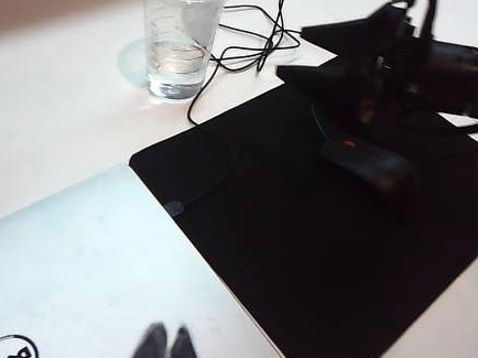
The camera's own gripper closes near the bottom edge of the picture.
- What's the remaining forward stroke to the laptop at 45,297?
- About 216 millimeters.
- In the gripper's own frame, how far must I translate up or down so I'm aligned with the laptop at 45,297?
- Down by 212 millimeters.
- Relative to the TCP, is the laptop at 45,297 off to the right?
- No.
